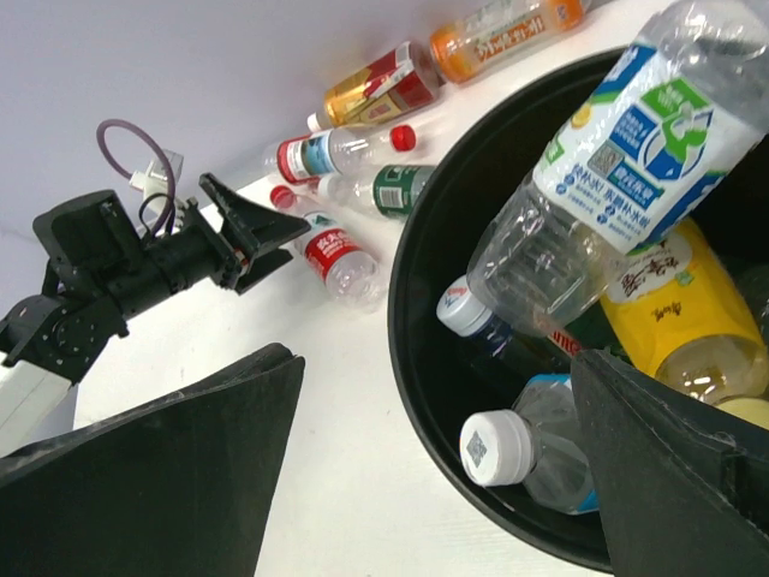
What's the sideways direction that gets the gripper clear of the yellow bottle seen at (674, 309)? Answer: Left.
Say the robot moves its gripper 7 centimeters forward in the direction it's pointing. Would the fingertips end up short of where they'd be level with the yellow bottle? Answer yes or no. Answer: No.
